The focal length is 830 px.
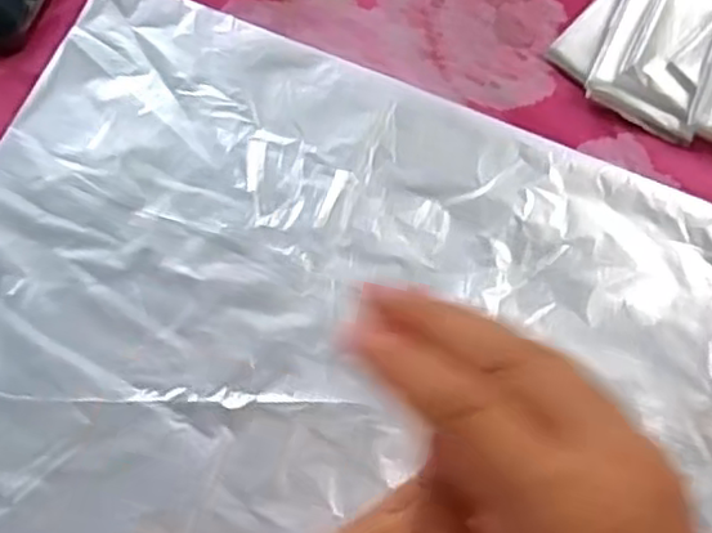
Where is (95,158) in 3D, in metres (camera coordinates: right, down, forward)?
(-0.130, -0.054, 0.413)

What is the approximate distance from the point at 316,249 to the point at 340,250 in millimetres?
12

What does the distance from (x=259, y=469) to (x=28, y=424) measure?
0.338ft

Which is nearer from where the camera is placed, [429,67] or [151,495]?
[151,495]

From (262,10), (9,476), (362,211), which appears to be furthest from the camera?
(262,10)

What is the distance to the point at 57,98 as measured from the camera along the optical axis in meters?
0.422

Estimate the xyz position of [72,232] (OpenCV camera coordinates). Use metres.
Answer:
(-0.136, -0.017, 0.398)

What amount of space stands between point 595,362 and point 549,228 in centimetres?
6.9

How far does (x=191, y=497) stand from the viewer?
1.184ft

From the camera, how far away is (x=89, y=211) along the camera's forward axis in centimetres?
40.3

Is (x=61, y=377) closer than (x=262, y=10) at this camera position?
Yes

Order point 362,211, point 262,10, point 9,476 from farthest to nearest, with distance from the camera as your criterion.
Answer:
point 262,10
point 362,211
point 9,476

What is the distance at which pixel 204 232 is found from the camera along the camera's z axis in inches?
15.85

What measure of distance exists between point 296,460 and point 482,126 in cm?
19.2

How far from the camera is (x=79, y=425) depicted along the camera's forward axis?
36.9cm

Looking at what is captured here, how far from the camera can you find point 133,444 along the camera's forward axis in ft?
1.205

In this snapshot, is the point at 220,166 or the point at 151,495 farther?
the point at 220,166

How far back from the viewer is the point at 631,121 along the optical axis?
1.444ft

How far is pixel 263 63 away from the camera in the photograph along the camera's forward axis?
0.438 metres

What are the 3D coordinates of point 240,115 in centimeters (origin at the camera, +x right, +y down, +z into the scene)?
(-6.0, -7.8, 42.4)

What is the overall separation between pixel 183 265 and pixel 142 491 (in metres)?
0.103

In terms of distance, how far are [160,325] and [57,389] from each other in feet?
0.174

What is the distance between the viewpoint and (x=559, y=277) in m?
0.404
